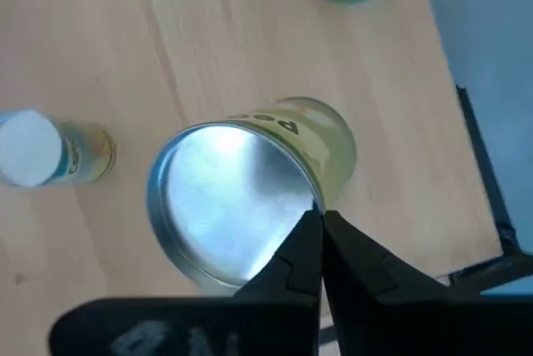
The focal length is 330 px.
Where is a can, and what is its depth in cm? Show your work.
Position in the image: (43, 151)
Edges: (47, 117), (47, 184)
Size in pixels = 184 − 117 = 67 px
Actual size ≈ 5.9 cm
Depth = focal length × actual size / size in pixels = 330 × 5.9 / 67 = 29.1 cm
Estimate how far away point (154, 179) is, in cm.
12.3
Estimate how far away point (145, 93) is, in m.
0.379
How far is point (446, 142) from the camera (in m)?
0.243
